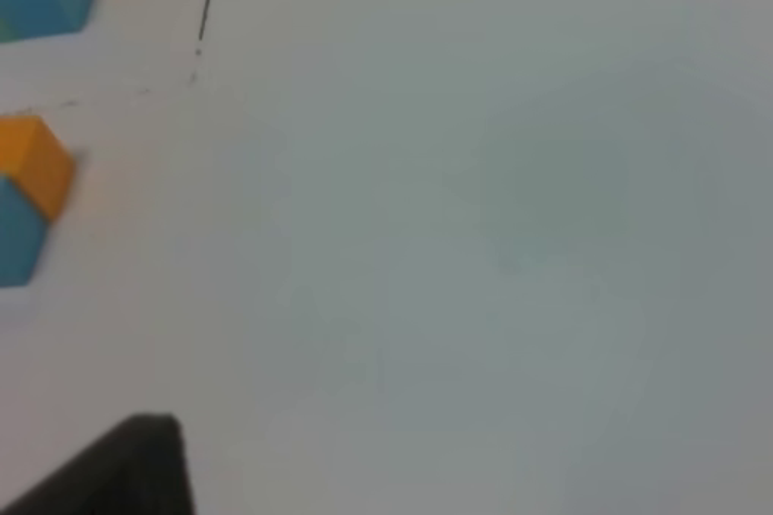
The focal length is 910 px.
the depth at the small blue matte cube at (25, 213)?
Answer: It's about 42.0 cm away.
Distance from the end of the fingers to the small orange matte cube at (35, 160), please.
Answer: The fingertips are 37.7 cm from the small orange matte cube at (35, 160).
I need to center on the small blue matte cube at (25, 213). Shift left or right?
Answer: Hmm, left.
